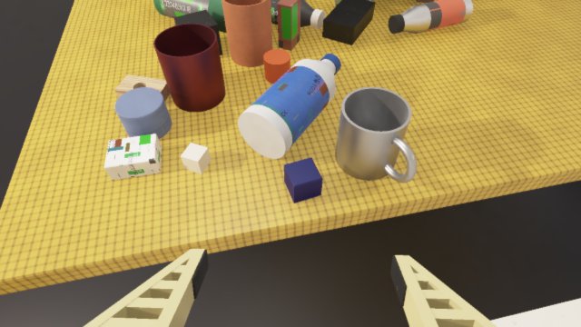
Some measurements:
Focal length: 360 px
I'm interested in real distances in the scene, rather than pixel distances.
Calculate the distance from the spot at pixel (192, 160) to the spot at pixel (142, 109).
approximately 0.097 metres

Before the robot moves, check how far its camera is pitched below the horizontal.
approximately 50 degrees

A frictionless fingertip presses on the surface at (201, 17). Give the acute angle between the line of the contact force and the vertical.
approximately 0 degrees

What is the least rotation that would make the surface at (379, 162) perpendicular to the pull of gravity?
approximately 90 degrees

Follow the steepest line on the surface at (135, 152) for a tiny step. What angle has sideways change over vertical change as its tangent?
approximately 90 degrees

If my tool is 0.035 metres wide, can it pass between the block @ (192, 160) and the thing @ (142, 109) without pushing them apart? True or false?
true

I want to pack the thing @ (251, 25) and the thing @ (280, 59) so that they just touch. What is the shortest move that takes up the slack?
approximately 0.018 metres

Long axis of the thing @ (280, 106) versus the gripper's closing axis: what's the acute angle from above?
approximately 59 degrees

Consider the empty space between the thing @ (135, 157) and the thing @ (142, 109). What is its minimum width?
approximately 0.011 metres

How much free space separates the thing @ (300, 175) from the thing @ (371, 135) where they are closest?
approximately 0.038 metres

